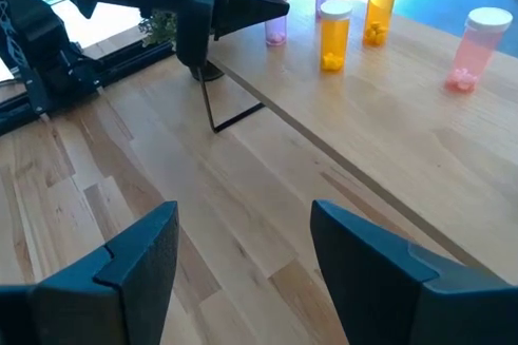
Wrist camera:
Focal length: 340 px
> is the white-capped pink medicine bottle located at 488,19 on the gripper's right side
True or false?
True
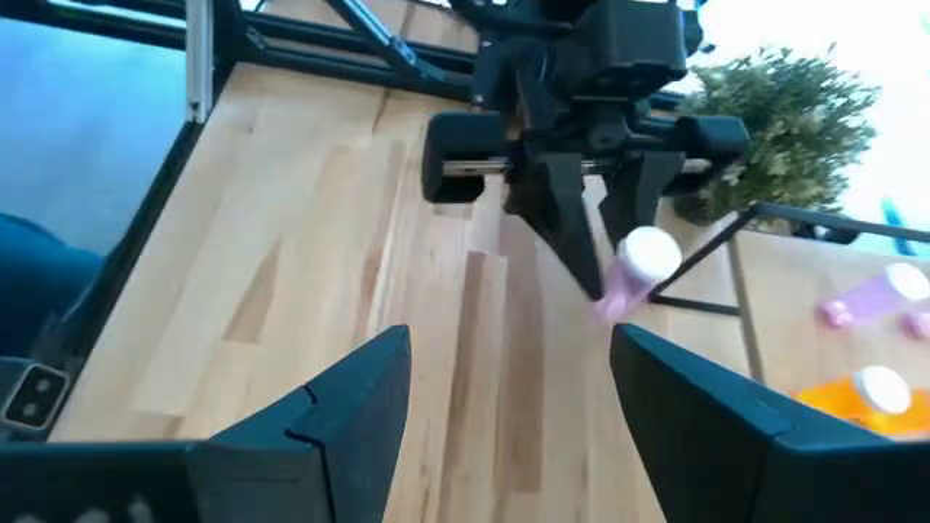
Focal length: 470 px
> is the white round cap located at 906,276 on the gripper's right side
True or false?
True
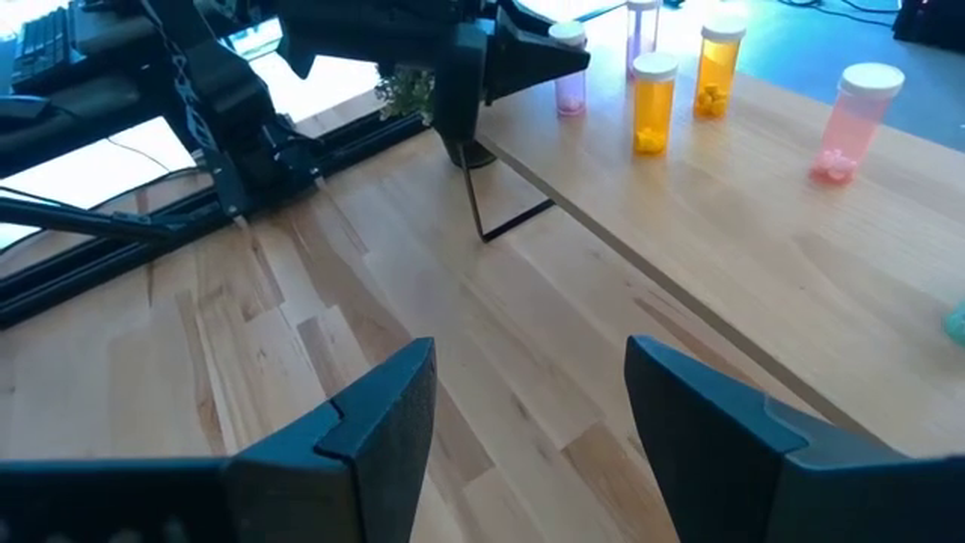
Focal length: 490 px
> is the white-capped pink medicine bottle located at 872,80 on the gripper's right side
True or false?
True
